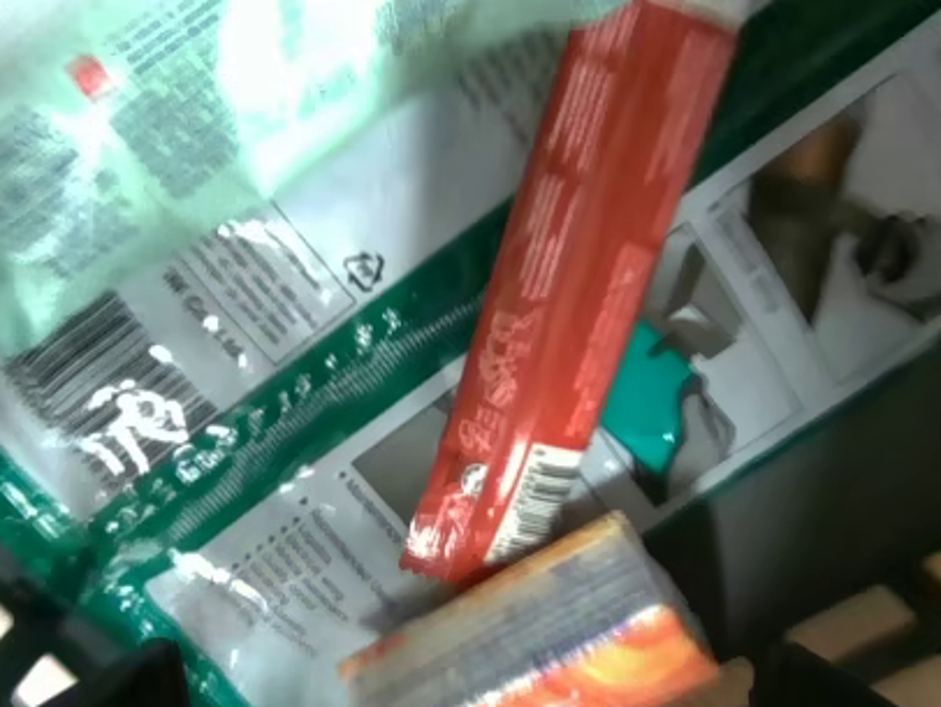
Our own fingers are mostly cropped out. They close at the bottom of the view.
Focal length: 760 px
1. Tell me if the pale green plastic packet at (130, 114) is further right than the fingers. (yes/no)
no
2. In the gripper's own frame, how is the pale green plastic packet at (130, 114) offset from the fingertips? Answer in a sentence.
Shift 5.7 cm left, 6.2 cm up and 6.8 cm forward.
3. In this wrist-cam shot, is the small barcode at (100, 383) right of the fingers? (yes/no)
no
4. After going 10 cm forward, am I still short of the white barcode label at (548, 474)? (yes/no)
no
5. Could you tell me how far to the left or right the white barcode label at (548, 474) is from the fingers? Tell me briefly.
About 1.8 cm right.
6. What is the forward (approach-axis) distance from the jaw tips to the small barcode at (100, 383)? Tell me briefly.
Approx. 7.5 cm.
